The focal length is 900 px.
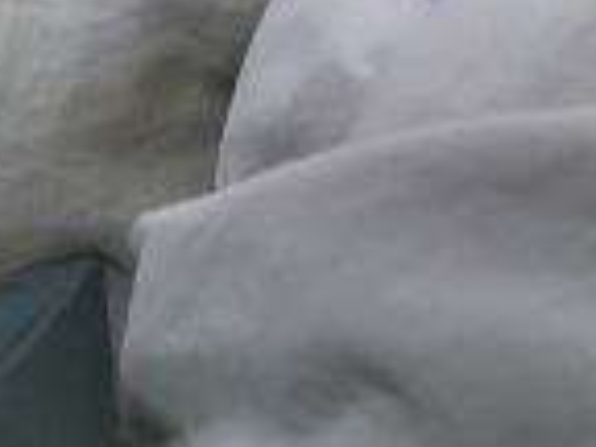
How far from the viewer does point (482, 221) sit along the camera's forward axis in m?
0.061

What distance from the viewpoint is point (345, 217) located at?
66 mm

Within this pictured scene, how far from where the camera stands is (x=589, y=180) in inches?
2.30

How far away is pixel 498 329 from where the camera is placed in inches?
2.29

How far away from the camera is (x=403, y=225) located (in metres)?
0.063

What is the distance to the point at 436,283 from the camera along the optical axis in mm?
61

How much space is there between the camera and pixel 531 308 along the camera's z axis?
58 millimetres
